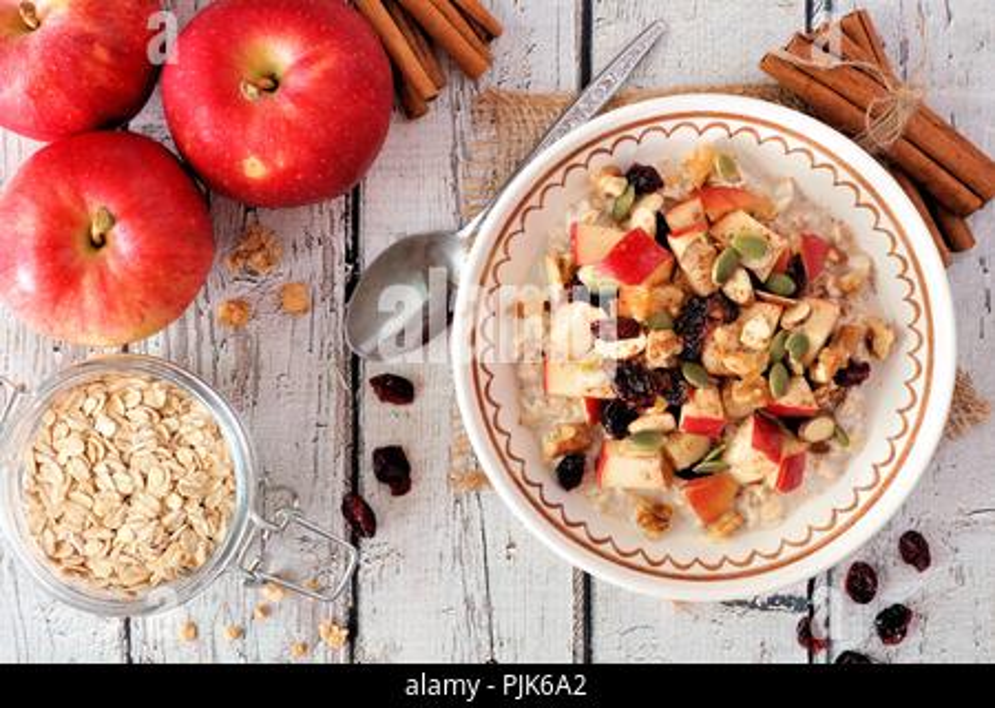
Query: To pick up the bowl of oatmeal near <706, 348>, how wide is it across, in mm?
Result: 171 mm
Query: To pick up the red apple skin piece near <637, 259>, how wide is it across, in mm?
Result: 18 mm
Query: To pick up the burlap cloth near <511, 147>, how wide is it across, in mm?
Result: 210 mm
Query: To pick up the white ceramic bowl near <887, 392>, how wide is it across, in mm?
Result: 171 mm
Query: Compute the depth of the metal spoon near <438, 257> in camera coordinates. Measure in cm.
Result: 70.1 cm
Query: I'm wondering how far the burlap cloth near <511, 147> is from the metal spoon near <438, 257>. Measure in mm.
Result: 48 mm
